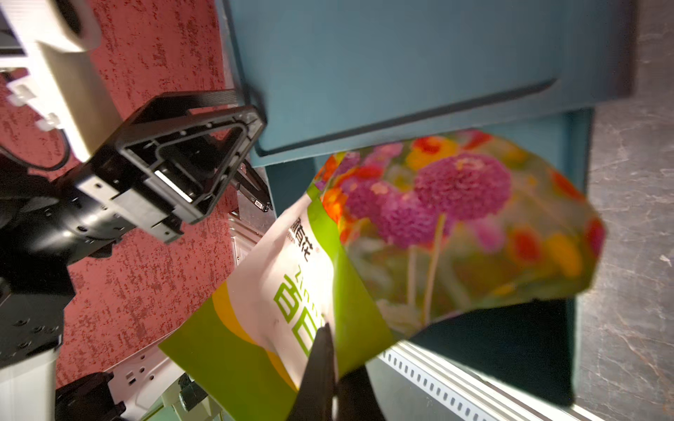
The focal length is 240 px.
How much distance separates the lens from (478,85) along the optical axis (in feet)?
0.281

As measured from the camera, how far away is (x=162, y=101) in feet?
0.608

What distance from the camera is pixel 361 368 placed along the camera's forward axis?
7.1 cm

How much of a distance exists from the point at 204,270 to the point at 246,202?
25.9cm

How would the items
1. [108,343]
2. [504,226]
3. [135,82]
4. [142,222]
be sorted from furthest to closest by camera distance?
[108,343], [135,82], [142,222], [504,226]

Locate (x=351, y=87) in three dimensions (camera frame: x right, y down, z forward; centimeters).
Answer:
(1.0, -5.6, 12.0)

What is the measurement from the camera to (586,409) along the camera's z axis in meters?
0.271

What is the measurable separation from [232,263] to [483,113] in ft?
2.753

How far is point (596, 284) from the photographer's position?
0.240m

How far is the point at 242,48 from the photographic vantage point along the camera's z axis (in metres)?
0.163

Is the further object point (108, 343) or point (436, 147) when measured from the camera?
point (108, 343)

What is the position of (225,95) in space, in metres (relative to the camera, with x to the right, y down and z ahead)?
(-0.088, -0.085, 0.195)

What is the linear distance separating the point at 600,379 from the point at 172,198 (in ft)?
1.474

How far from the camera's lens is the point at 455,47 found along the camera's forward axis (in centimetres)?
8.8

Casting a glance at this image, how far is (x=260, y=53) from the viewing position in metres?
0.153

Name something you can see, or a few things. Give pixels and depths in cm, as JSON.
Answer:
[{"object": "seed bag", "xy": [437, 225], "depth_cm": 8.3}]

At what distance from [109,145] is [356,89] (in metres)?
0.154
